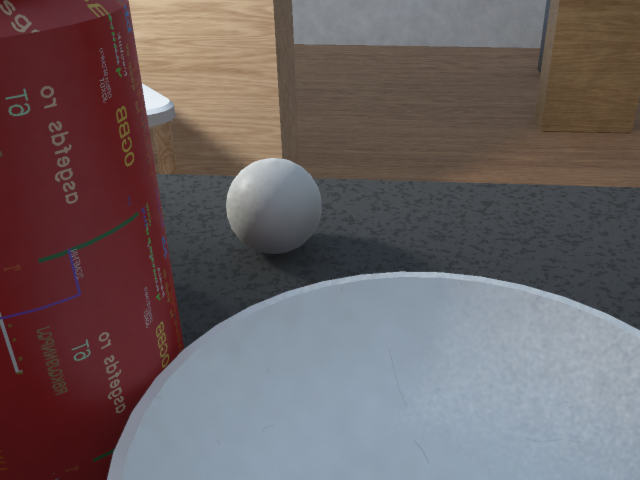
[request] depth of the ball at 273,205
Give it in cm.
[reply] 23.9 centimetres
[request] Measure how far the ball at 273,205 and pixel 40,281 are from each other. Give it in cm.
[reply] 12.1 centimetres
[request] Distance between pixel 346,153 and pixel 162,319 please
Give it in cm.
[reply] 192.1 centimetres
[request] How far away from the viewer does pixel 299,32 sit in cm?
[reply] 342.9 centimetres
[request] How far is pixel 162,319 from where the picture was taken in cm?
[reply] 15.7 centimetres
